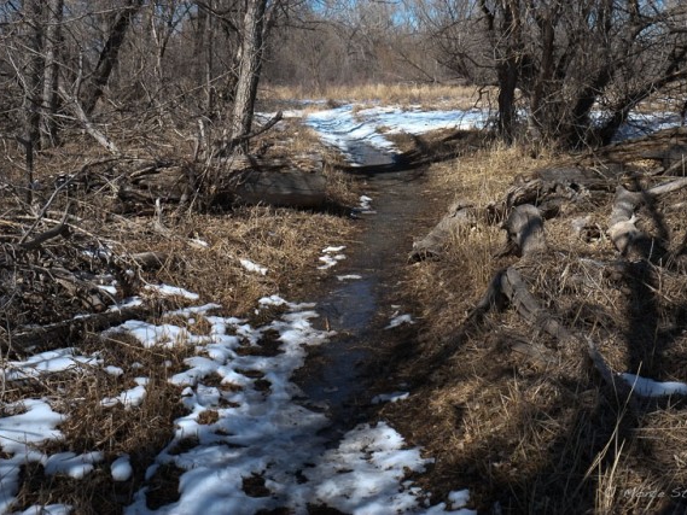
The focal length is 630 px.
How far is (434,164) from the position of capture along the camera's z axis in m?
12.8

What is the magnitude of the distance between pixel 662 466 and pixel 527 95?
9141 millimetres

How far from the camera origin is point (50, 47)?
626 centimetres

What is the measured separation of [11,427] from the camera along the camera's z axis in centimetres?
352

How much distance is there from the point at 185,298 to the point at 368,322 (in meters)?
1.67

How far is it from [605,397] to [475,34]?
983 cm

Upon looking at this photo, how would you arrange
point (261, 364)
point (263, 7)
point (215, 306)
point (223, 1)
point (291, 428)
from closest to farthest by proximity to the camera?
point (291, 428) → point (261, 364) → point (215, 306) → point (263, 7) → point (223, 1)

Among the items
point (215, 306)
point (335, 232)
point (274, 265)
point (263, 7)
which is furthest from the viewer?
point (263, 7)

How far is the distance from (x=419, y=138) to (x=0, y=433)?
1491 cm

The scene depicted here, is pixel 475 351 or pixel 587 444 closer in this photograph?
pixel 587 444

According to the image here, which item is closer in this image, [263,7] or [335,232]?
[335,232]

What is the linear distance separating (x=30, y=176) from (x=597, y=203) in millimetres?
5421

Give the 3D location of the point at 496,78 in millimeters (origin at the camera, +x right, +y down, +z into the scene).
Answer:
(3112, -3625, 12785)

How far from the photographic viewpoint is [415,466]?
3.42 m

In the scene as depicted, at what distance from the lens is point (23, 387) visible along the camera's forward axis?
3.90 metres

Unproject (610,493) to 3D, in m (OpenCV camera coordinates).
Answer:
(1.15, 1.02, 2.70)

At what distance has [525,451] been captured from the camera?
3186 millimetres

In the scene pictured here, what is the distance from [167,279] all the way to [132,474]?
288 cm

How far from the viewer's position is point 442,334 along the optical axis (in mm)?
4923

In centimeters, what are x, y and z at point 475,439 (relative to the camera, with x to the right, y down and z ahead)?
(72, 100, 347)

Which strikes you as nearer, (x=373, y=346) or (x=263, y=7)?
(x=373, y=346)

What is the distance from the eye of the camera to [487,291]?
16.2 feet

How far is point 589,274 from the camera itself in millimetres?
4623
